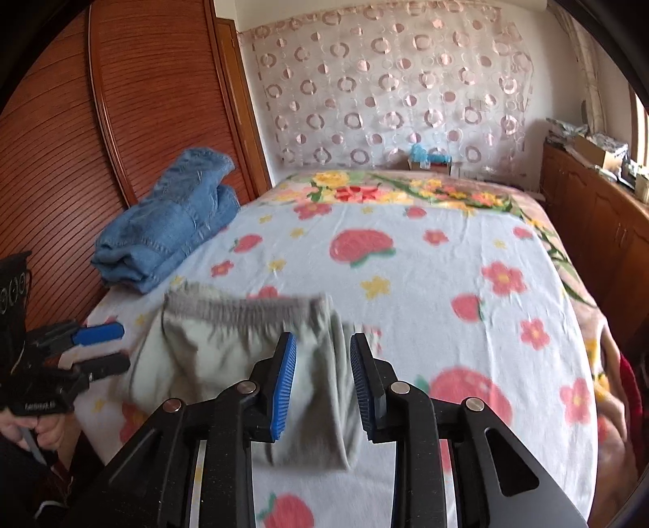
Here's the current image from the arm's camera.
How long would a straight line from pixel (324, 138) to the wooden slatted wardrobe at (141, 122) be (centimeters)?
156.8cm

Of the wooden slatted wardrobe at (141, 122) and the blurred pants at (226, 349), which lies nearer to the camera?
the blurred pants

Which is closest to the camera between pixel (324, 138) and pixel (249, 278)?
pixel (249, 278)

quick q: pixel (455, 149) farther from cam than pixel (199, 104)? Write 1 for yes and 0 for no.
1

What's the length of the vector from pixel (315, 178) to the blurred pants at (226, 349) (centimeters)?
133.2cm

What's the camera's distance to pixel (315, 178) (centimeters)?
136.6cm

In this picture, how far from the camera is pixel (385, 156) (centimeters)?
181.7cm

